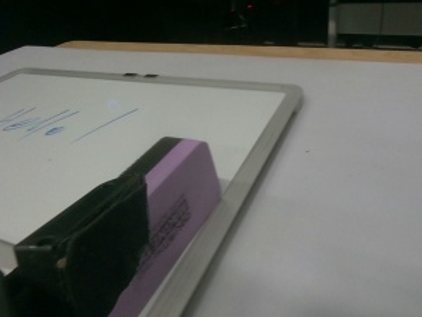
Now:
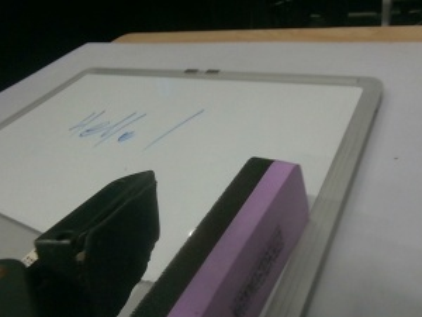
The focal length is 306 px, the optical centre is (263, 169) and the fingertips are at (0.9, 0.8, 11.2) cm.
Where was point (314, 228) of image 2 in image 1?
[224, 206]
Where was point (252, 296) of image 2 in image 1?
[153, 257]
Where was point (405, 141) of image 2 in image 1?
[318, 138]
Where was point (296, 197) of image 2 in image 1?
[203, 173]
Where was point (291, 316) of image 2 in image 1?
[193, 276]
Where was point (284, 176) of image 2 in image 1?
[190, 150]
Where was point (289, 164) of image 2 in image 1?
[196, 141]
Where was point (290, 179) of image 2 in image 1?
[196, 153]
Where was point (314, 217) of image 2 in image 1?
[226, 197]
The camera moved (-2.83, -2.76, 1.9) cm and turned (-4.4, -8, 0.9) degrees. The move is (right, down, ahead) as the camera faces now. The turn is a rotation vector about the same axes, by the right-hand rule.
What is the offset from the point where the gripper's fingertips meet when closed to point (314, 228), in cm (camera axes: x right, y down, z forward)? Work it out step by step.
Same point in image 1: (224, 206)
Lens distortion: small
Without the rotation = (224, 206) rotated by (4.4, 8, -0.9) degrees = (267, 182)
Disparity in x = 267 - 314 = -47 px
Pixels from centre = 267 - 263 = 4 px
Depth = (focal length * move right - pixels from centre * move ahead) / disparity = (306 * (-2.83) - 4 * 1.9) / (-47) = (-865.98 - 7.6) / (-47) = -873.58 / (-47) = 18.6 cm
Right of the camera = (x - centre x) * depth / focal length = (314 - 263) * 18.6 / 306 = 3.1 cm
Down from the camera = (y - centre y) * depth / focal length = (228 - 169) * 18.6 / 306 = 3.6 cm
From the fingertips = (right, down, depth) - fingertips = (3.1, 3.6, 18.6) - (0.9, 0.8, 11.2) = (2.2, 2.8, 7.4) cm
Is that point where the fingertips would close? no
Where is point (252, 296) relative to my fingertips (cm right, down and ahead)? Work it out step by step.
Same point in image 1: (153, 257)
Lens distortion: small
Without the rotation = (153, 257) rotated by (4.4, 8, -0.9) degrees = (202, 230)
Disparity in y = 230 - 296 = -66 px
Pixels from centre = 230 - 169 = 61 px
Depth = (focal length * move down - pixels from centre * move ahead) / disparity = (306 * (-2.76) - 61 * 1.9) / (-66) = (-844.56 - 115.9) / (-66) = -960.46 / (-66) = 14.6 cm
Right of the camera = (x - centre x) * depth / focal length = (252 - 263) * 14.6 / 306 = -0.5 cm
Down from the camera = (y - centre y) * depth / focal length = (296 - 169) * 14.6 / 306 = 6.1 cm
From the fingertips = (right, down, depth) - fingertips = (-0.5, 6.1, 14.6) - (0.9, 0.8, 11.2) = (-1.4, 5.3, 3.4) cm
Is that point where the fingertips would close? no
